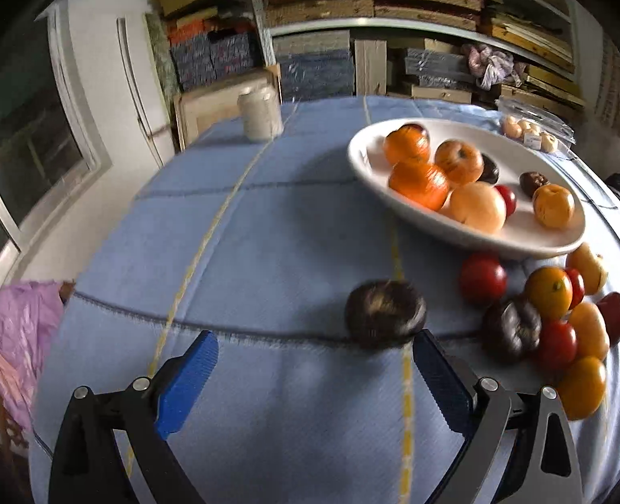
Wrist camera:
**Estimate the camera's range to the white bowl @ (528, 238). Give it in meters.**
~0.146 meters

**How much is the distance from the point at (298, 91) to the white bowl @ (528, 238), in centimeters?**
~133.1 centimeters

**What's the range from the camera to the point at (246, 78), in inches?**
~40.5 inches

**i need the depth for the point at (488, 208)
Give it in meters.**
~0.138 meters

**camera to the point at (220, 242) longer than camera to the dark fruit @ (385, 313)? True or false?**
true

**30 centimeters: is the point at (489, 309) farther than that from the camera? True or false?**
false

